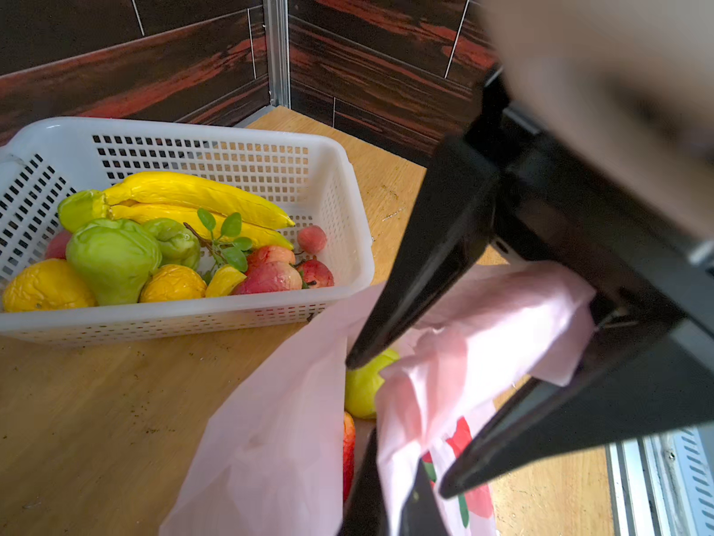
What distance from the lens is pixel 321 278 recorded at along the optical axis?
362mm

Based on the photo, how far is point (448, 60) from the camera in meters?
0.537

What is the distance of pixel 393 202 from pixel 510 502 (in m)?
0.431

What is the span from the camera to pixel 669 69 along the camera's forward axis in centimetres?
3.3

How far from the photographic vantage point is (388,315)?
3.76 inches

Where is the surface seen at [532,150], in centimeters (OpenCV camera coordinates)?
(4.7, -2.9, 7.5)

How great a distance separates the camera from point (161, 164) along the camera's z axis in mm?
423

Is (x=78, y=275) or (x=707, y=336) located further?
(x=78, y=275)

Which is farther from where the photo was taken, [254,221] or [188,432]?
[254,221]

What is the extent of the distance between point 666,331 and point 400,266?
6.5 centimetres

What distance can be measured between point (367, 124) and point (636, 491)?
2.362ft

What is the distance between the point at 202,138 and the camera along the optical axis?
413 millimetres

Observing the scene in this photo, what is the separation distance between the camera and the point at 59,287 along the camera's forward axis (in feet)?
0.944

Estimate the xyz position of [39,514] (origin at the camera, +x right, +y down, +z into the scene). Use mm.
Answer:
(-243, 178, 259)

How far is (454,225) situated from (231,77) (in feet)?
2.157

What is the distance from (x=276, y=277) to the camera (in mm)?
308

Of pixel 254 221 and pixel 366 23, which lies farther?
pixel 366 23

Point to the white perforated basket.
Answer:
(180, 320)
